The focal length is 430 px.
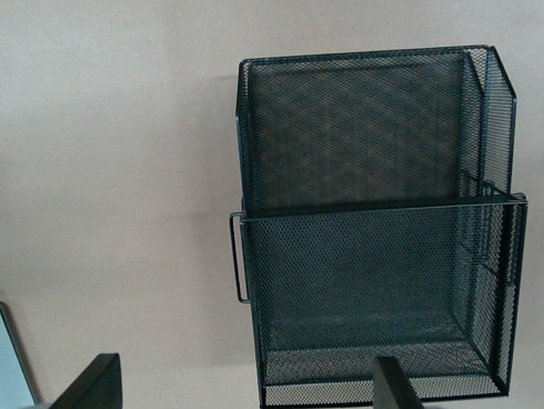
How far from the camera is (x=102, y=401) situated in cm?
13.4

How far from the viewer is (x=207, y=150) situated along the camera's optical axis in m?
0.51

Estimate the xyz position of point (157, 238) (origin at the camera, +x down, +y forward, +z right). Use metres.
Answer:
(0.042, 0.539, -0.143)

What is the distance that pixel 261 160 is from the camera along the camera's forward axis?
508mm

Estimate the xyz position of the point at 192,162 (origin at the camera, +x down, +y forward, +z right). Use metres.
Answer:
(-0.049, 0.513, -0.094)

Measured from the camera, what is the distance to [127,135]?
50.7 centimetres

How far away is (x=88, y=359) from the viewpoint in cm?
58.8

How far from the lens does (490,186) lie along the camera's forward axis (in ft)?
1.39

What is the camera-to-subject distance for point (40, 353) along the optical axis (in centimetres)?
58.7

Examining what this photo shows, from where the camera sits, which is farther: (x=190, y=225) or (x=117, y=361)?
(x=190, y=225)

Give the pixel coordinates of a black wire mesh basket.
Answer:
(383, 206)

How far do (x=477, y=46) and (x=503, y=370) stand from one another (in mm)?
319

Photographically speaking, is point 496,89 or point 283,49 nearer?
point 496,89

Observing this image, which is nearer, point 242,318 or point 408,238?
point 408,238

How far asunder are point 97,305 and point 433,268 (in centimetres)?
43.7

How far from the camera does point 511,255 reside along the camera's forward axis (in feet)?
1.26

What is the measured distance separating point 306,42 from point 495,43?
209 mm

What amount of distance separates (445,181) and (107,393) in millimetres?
460
